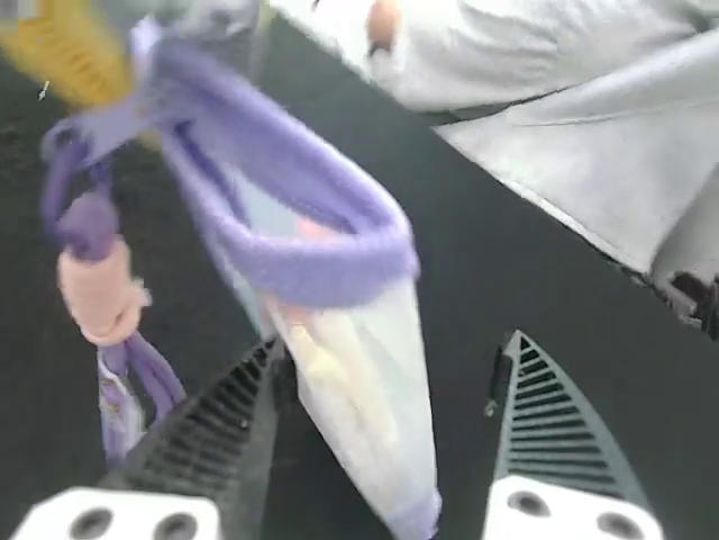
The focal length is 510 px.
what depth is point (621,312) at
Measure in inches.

Roughly 15.9 in.

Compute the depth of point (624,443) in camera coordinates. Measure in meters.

The camera is 0.327 m from point (624,443).

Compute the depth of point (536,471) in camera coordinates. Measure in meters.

0.087 m from the camera.

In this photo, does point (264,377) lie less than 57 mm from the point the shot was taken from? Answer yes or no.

no

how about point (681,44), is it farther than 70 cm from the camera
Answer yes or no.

no

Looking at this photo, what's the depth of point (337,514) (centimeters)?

25.4 cm or so.

